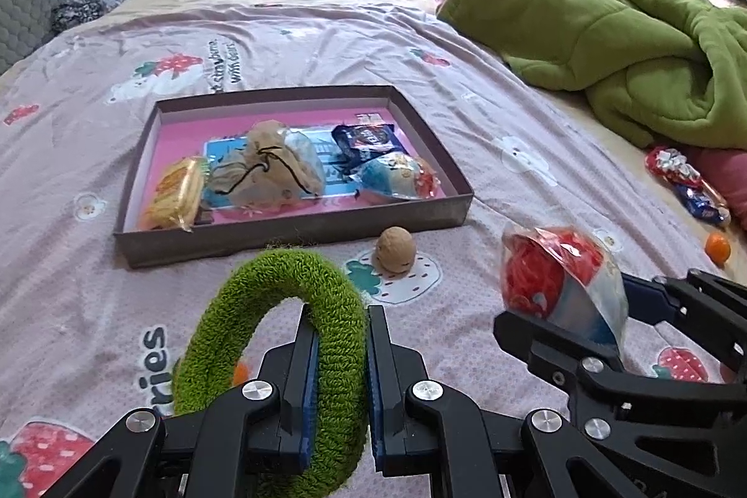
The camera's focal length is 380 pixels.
Range to the tray? In metres, please. No need to be exact. 0.29 metres
Work out how far the walnut is from the camera's viewpoint. In metres, please. No need to be exact. 0.28 metres
In this image, is the walnut narrower than 0.05 metres? (Y/N) Y
Based on this photo, what's the distance between the walnut at column 395, row 249 and the tray at column 291, row 232? In metres, please. No need to be exact. 0.08 metres
